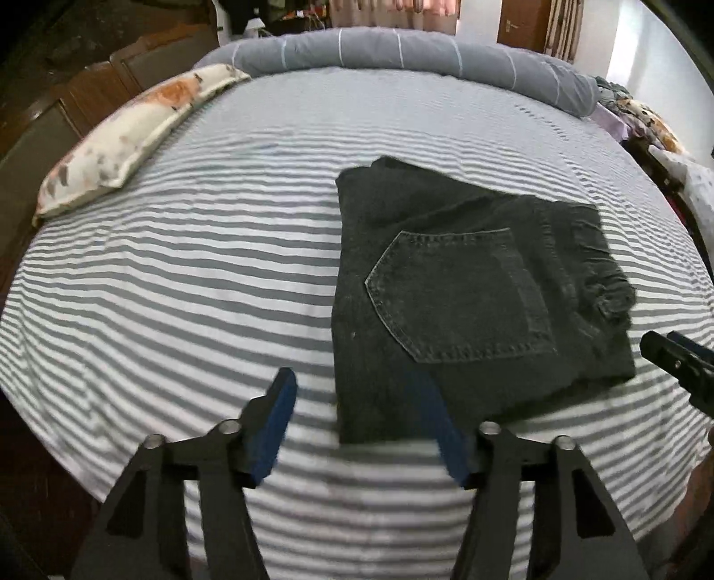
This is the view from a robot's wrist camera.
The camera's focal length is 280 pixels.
What's the range from the camera to point (234, 222)?
(a) 505 millimetres (b) 235 millimetres (c) 1089 millimetres (d) 109 millimetres
(b) 235 millimetres

How far does point (586, 373) sit from point (494, 450)?
(a) 334 millimetres (b) 145 millimetres (c) 220 millimetres
(b) 145 millimetres

Find the distance between point (232, 448) and the camera.
(a) 122 millimetres (b) 67 millimetres (c) 399 millimetres (d) 221 millimetres
(b) 67 millimetres

Which has the lower depth value, point (494, 450) or point (586, 373)?
(a) point (586, 373) (b) point (494, 450)
(b) point (494, 450)

How far back from the lens is point (386, 343)?
(a) 146 millimetres (b) 277 millimetres
(a) 146 millimetres

Report the depth value at point (408, 447).
(a) 142 millimetres (b) 216 millimetres
(a) 142 millimetres

Based on this photo, what's the distance between point (369, 461) and point (234, 222)?
(a) 92 millimetres (b) 58 millimetres (c) 228 millimetres (d) 145 millimetres
(c) 228 millimetres

Looking at this photo, what's the depth of point (369, 461)?
(a) 70 millimetres (b) 138 millimetres
(b) 138 millimetres

